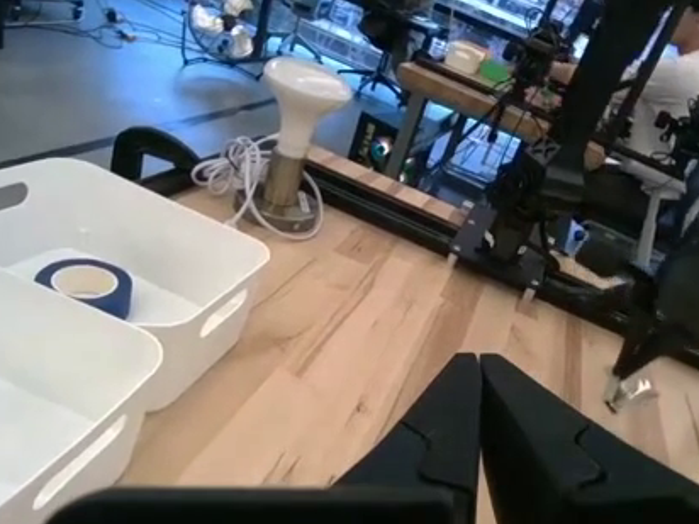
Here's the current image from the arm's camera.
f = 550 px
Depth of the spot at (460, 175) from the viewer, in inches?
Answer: About 116in
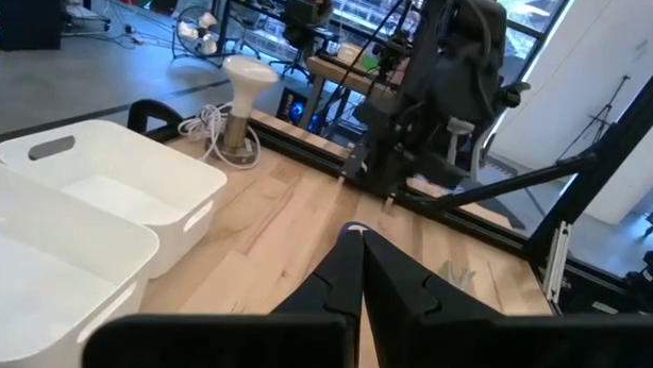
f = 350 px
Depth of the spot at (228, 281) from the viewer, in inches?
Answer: About 15in
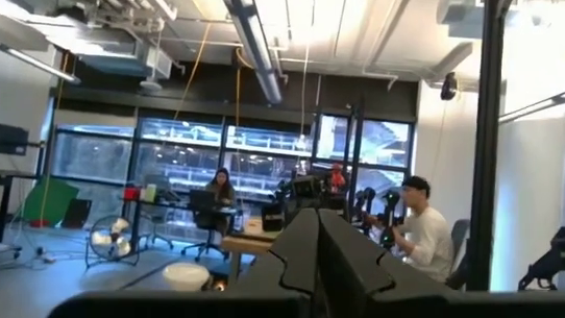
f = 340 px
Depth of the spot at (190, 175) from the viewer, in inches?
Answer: About 198in
